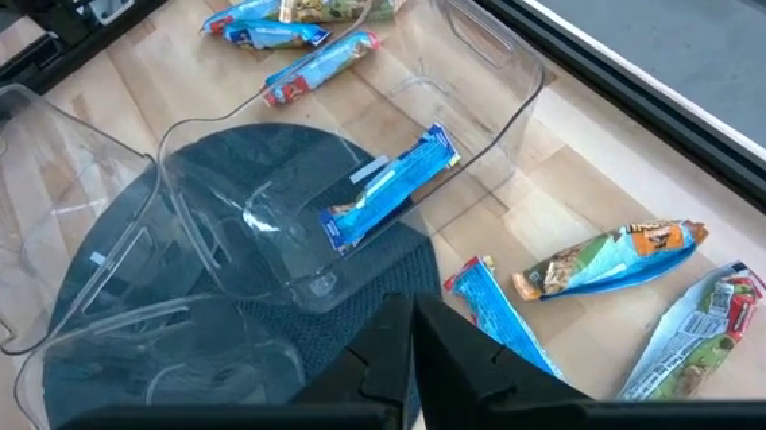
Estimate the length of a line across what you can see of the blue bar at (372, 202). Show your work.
Real size ~ 13.0 cm
Endpoints: (329, 236), (451, 141)
Size in pixels = sqrt((451 - 329)**2 + (236 - 141)**2) = 155 px
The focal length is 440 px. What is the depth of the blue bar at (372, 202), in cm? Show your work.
Distance from the camera = focal length * real size / size in pixels = 440 * 13.0 / 155 = 36.9 cm
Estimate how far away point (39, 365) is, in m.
0.415
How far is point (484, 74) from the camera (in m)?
0.410
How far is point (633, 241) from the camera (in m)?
0.305
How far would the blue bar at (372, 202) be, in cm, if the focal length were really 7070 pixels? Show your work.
Distance from the camera = focal length * real size / size in pixels = 7070 * 13.0 / 155 = 593.0 cm
